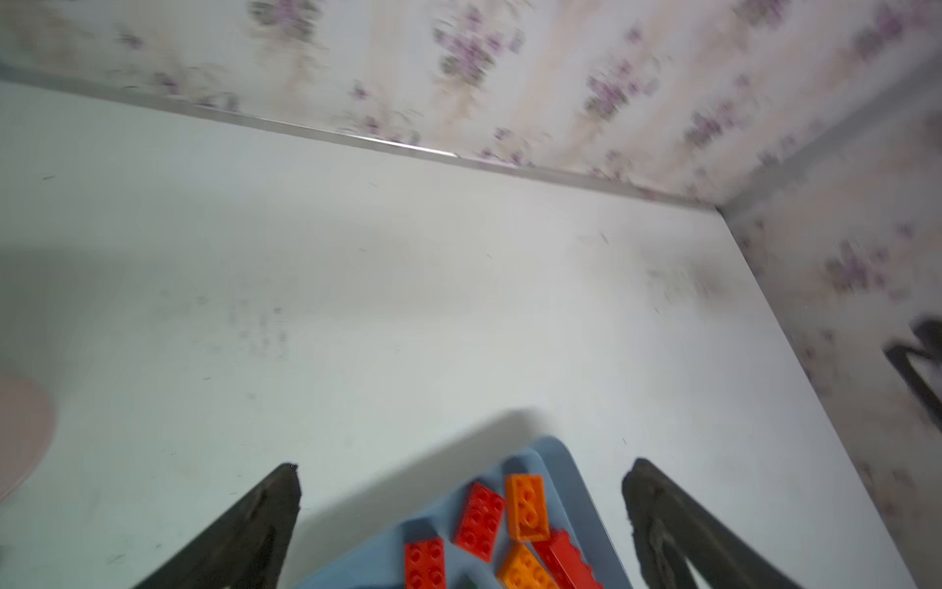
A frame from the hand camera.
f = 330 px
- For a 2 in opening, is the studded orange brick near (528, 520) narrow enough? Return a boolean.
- True
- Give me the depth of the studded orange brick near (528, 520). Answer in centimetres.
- 30.7 cm
